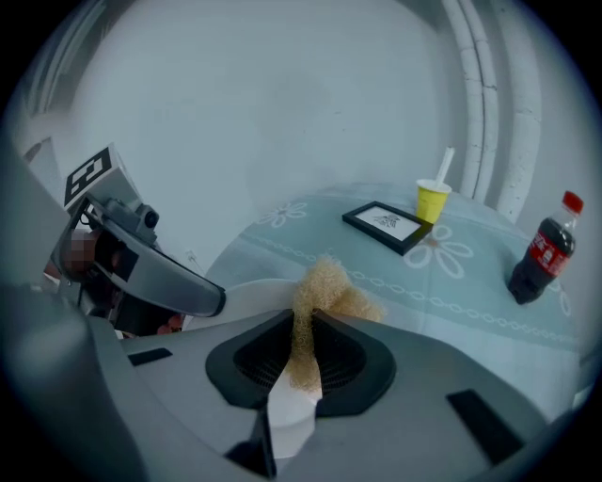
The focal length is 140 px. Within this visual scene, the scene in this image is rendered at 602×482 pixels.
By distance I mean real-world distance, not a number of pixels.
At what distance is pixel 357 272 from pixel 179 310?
20.3cm

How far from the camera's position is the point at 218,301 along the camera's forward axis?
0.087 m

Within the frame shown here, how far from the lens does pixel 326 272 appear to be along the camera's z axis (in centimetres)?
11.9

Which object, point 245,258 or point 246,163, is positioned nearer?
point 245,258

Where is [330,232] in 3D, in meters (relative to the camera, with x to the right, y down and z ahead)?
(0.058, -0.020, 0.289)

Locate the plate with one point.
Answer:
(251, 294)

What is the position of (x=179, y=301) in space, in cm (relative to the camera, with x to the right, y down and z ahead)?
(-7.8, 3.8, 6.9)

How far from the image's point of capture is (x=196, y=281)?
0.258 feet

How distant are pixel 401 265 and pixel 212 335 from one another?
23.1 cm

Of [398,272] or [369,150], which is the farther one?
[369,150]

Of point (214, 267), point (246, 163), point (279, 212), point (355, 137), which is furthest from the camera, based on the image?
point (246, 163)

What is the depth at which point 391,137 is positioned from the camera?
1.623 feet

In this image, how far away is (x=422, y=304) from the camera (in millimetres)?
133

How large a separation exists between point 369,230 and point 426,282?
132 millimetres

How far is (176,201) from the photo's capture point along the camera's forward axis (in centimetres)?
68.7

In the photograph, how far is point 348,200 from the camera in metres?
0.399

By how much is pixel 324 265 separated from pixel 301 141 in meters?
0.613

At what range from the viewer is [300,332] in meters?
0.096
